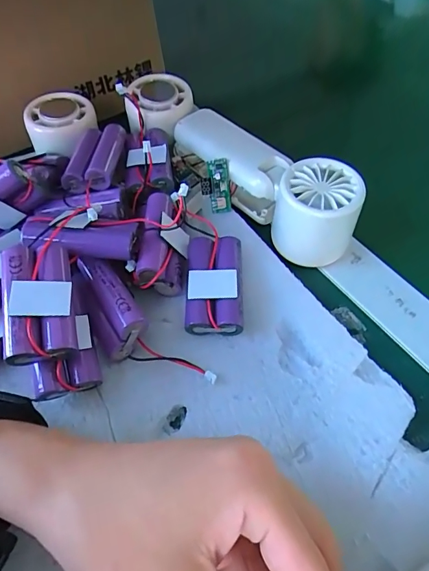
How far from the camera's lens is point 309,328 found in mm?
265

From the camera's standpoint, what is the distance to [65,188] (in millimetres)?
303

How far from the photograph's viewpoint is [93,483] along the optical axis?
15.3cm

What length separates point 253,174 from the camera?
1.006 ft

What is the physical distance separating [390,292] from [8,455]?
0.244 metres

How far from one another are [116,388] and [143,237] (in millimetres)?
94

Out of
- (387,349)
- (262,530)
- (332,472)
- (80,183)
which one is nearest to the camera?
(262,530)

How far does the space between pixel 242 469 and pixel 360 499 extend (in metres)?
0.096

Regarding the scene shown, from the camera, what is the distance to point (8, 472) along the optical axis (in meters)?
0.162

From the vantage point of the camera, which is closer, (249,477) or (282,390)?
(249,477)

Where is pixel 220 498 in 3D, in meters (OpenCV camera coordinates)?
(0.002, 0.072, 0.143)

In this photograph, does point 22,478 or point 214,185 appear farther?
point 214,185

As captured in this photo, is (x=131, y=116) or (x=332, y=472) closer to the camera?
(x=332, y=472)

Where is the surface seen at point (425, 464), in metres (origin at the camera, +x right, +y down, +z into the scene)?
(0.107, 0.091, 0.214)

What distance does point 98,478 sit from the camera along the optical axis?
155 millimetres

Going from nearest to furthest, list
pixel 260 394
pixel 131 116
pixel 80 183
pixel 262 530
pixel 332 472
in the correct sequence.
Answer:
pixel 262 530, pixel 332 472, pixel 260 394, pixel 80 183, pixel 131 116

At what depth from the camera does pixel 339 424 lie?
0.229 meters

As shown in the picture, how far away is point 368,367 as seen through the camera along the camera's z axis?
24.9 cm

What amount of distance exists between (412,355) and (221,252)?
13.5 centimetres

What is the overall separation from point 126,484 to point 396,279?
8.92 inches

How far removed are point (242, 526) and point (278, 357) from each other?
0.123m

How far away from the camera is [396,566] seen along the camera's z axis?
18.9cm

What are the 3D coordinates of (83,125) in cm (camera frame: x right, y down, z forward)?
(-10.6, -12.9, 34.2)
